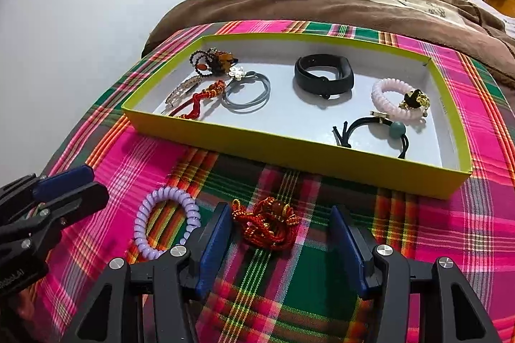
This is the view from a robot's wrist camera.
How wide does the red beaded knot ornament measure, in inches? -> For the red beaded knot ornament, the width is 1.3 inches.
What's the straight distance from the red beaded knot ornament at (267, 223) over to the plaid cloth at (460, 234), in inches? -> The straight-line distance between the red beaded knot ornament and the plaid cloth is 5.0 inches.
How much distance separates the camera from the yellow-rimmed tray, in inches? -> The z-distance from the camera to the yellow-rimmed tray is 5.2 inches.
